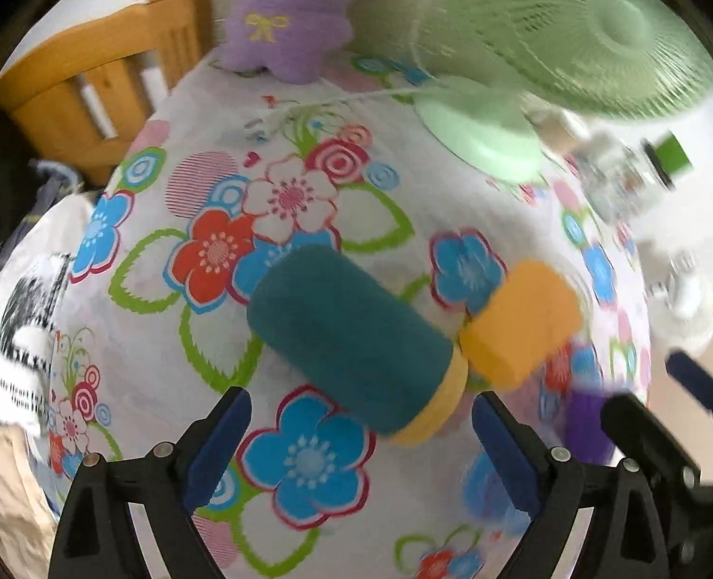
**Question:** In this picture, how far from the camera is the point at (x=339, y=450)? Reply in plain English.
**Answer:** From the lens, the point at (x=339, y=450) is about 0.160 meters away.

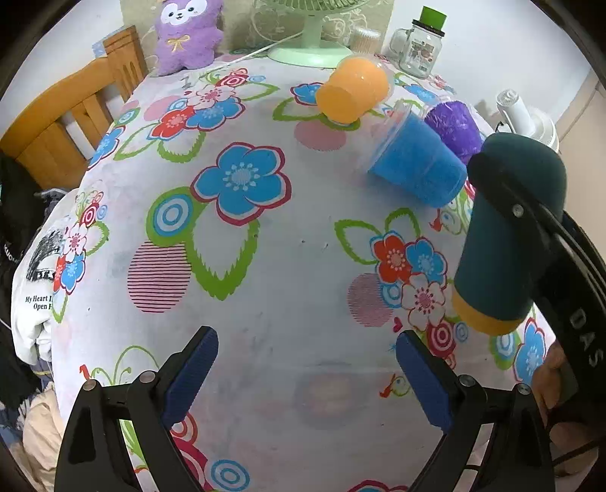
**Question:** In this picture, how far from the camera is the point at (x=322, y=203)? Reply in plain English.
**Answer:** From the lens, the point at (x=322, y=203) is about 0.182 meters away.

